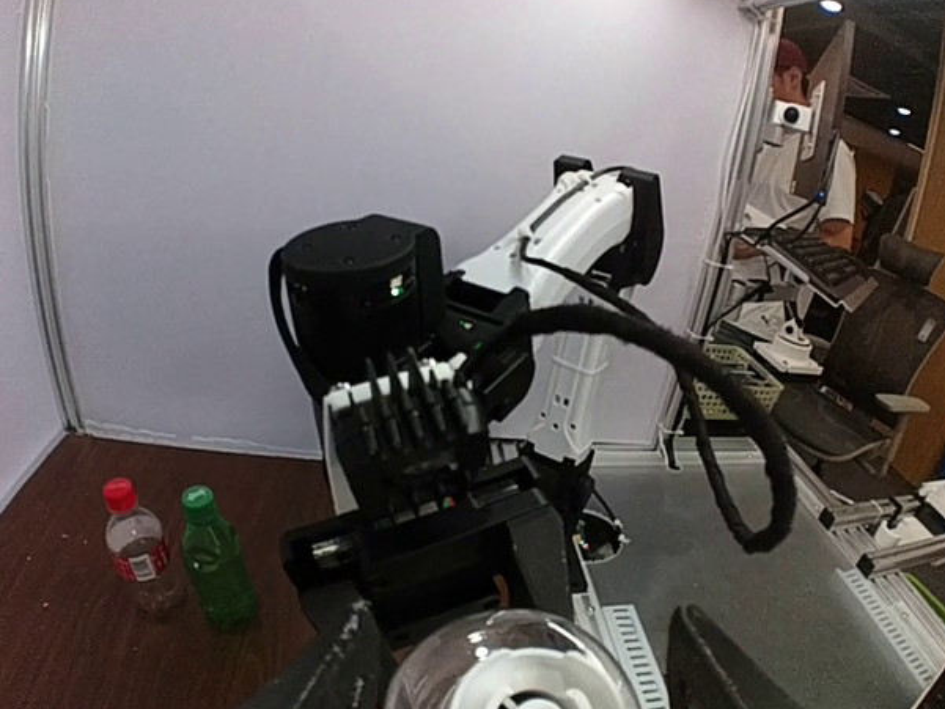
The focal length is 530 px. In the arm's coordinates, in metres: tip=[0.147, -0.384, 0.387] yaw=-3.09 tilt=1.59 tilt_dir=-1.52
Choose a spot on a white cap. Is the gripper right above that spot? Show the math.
White cap: pixel (533, 692)
Spot straight below the gripper: (522, 634)
Error right in the picture ~ 0.001 m
Error up in the picture ~ -0.014 m
Picture right, in the arm's axes = (cos(yaw), sin(yaw)) = (cos(-3.09), sin(-3.09)) = (-0.999, -0.052)
Picture up, in the arm's axes = (-sin(yaw), cos(yaw)) = (0.052, -0.999)
Move = error right * picture right + error up * picture up = 0.001 * (-0.999, -0.052) + (-0.014) * (0.052, -0.999) = (-0.002, 0.014) m
Target = tip + move = (0.147, -0.384) + (-0.002, 0.014) = (0.145, -0.370) m
Distance to move = sqrt((-0.002)**2 + 0.014**2) = 0.014 m
Lined up (within 0.02 m)? 0.014 < 0.02, so yes
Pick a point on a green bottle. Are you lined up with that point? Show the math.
Green bottle: pixel (216, 565)
Spot straight below the gripper: (522, 634)
Error right in the picture ~ -0.247 m
Error up in the picture ~ 0.228 m
Picture right, in the arm's axes = (cos(yaw), sin(yaw)) = (cos(-3.09), sin(-3.09)) = (-0.999, -0.052)
Picture up, in the arm's axes = (-sin(yaw), cos(yaw)) = (0.052, -0.999)
Move = error right * picture right + error up * picture up = -0.247 * (-0.999, -0.052) + 0.228 * (0.052, -0.999) = (0.259, -0.215) m
Target = tip + move = (0.147, -0.384) + (0.259, -0.215) = (0.406, -0.599) m
Distance to move = sqrt(0.259**2 + (-0.215)**2) = 0.337 m
Lined up (within 0.02 m)? 0.337 >= 0.02, so no
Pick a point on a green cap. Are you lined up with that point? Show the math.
Green cap: pixel (197, 499)
Spot straight below the gripper: (522, 634)
Error right in the picture ~ -0.256 m
Error up in the picture ~ 0.241 m
Picture right, in the arm's axes = (cos(yaw), sin(yaw)) = (cos(-3.09), sin(-3.09)) = (-0.999, -0.052)
Picture up, in the arm's axes = (-sin(yaw), cos(yaw)) = (0.052, -0.999)
Move = error right * picture right + error up * picture up = -0.256 * (-0.999, -0.052) + 0.241 * (0.052, -0.999) = (0.268, -0.227) m
Target = tip + move = (0.147, -0.384) + (0.268, -0.227) = (0.415, -0.611) m
Distance to move = sqrt(0.268**2 + (-0.227)**2) = 0.351 m
Lined up (within 0.02 m)? 0.351 >= 0.02, so no
